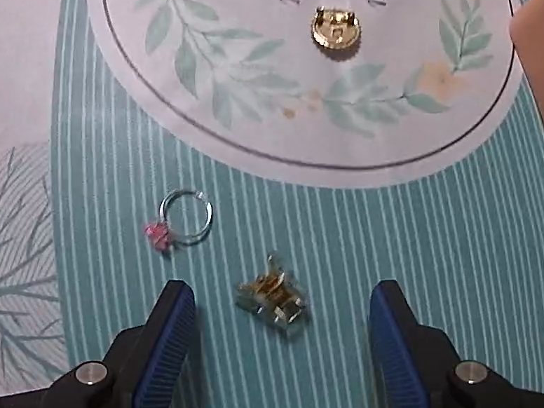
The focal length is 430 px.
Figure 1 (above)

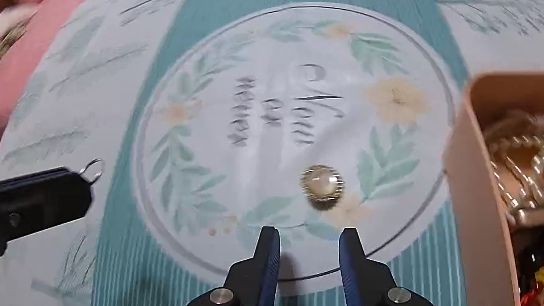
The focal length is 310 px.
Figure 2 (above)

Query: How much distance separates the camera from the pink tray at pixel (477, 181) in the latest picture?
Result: Depth: 10.0 cm.
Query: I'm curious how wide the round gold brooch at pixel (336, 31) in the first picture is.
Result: 1.9 cm
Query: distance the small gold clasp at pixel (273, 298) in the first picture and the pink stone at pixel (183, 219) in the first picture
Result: approx 3.9 cm
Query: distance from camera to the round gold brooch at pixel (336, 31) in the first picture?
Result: Its depth is about 16.2 cm.
